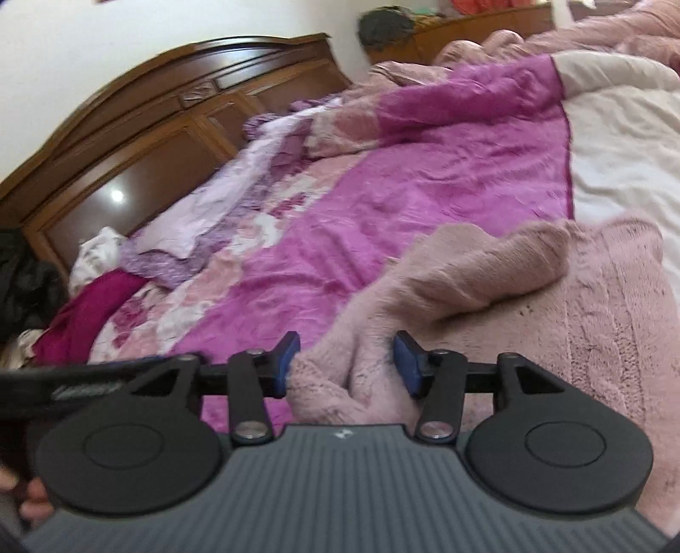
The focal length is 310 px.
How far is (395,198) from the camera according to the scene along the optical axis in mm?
415

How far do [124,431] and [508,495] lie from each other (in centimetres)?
7.3

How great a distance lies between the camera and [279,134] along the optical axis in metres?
0.79

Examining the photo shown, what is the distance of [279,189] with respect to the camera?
2.303 ft

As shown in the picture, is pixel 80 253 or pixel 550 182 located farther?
pixel 80 253

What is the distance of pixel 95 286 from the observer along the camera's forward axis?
0.52 m

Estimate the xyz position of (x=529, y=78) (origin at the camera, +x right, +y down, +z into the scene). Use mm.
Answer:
(350, -344, 449)

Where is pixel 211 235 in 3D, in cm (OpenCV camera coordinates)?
(-26.9, -5.1, 59.5)

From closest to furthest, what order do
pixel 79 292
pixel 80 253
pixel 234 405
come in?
pixel 234 405
pixel 79 292
pixel 80 253

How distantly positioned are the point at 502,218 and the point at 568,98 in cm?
36.8

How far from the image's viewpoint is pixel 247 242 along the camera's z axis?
0.53 metres

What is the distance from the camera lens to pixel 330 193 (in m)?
0.57

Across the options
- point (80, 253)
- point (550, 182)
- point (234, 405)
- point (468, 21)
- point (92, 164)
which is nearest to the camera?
point (234, 405)

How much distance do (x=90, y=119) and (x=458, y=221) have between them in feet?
3.97

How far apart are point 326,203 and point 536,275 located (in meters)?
0.43

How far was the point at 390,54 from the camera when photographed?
2001 mm

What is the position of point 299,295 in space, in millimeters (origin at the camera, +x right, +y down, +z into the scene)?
(-49, 38, 339)

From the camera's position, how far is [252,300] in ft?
1.23

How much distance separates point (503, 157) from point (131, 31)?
1445 mm

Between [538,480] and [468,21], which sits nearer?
[538,480]

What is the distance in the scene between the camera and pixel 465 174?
41.6 centimetres

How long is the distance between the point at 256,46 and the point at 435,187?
1.47 metres

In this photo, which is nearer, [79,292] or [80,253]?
[79,292]
